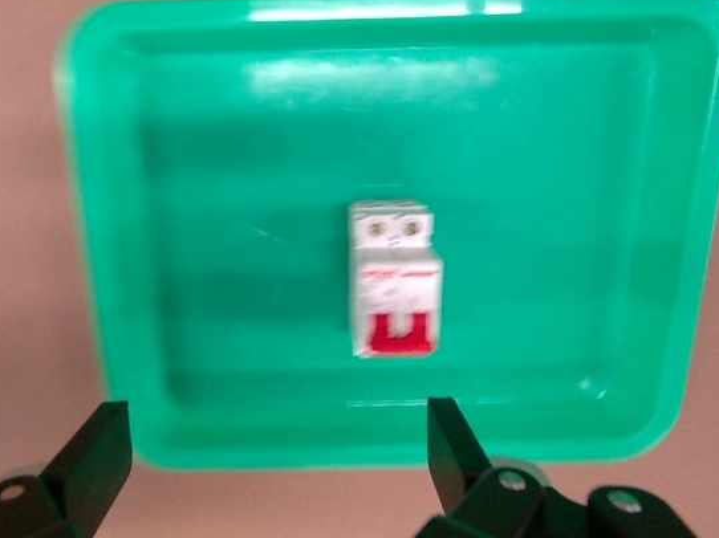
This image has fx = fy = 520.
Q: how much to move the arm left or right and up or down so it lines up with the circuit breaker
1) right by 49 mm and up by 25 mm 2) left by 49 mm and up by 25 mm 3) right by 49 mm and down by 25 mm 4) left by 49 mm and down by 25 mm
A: 1)
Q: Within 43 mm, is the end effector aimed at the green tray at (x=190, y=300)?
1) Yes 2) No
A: 2)
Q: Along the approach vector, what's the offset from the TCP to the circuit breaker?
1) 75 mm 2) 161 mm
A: 1)
